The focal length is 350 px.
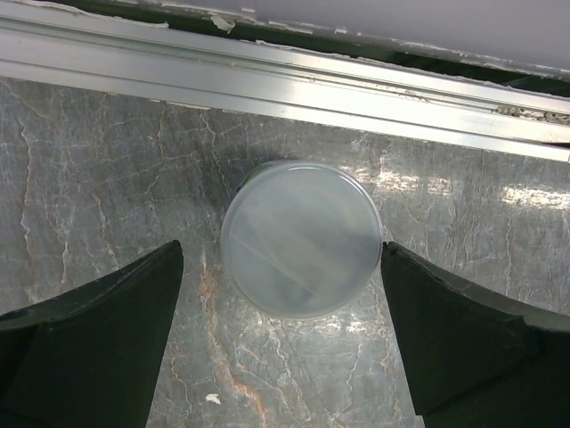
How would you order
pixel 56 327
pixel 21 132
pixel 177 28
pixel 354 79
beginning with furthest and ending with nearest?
pixel 354 79
pixel 177 28
pixel 21 132
pixel 56 327

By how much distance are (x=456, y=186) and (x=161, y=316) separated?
188 millimetres

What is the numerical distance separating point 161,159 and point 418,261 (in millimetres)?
147

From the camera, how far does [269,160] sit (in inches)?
8.02

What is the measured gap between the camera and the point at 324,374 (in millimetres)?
234

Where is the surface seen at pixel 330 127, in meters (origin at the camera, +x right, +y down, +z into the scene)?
(0.027, -0.051, 0.204)

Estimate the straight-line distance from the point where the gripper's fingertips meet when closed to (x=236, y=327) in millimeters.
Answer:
94

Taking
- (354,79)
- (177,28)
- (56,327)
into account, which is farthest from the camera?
(354,79)

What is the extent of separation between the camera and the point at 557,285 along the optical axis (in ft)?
0.788

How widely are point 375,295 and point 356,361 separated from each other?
0.159ft

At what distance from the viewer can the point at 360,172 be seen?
210 millimetres

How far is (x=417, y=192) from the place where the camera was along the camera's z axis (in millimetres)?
217

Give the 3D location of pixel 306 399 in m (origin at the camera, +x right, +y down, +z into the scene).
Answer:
(0.015, 0.125, 0.236)

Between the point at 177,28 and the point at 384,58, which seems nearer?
the point at 177,28

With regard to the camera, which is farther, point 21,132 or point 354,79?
point 354,79

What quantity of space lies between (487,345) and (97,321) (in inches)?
3.46

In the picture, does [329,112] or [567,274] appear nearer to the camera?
[329,112]

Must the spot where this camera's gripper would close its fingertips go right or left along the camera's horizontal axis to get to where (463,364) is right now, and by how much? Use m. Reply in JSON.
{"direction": "right", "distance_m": 0.045}

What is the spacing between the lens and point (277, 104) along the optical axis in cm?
20.7

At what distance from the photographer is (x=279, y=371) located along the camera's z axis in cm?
23.0

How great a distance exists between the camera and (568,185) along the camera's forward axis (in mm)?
227

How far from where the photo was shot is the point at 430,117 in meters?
0.248

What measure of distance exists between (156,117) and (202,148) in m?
0.030

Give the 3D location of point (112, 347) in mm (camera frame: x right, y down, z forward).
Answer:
(-44, 34, 89)

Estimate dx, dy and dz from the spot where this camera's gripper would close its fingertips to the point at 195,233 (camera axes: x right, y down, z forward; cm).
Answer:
(-5.1, -0.6, 5.7)

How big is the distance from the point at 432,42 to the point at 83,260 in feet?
0.892

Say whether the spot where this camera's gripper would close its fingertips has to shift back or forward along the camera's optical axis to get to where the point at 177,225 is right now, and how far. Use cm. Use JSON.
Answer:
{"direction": "forward", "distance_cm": 5.5}
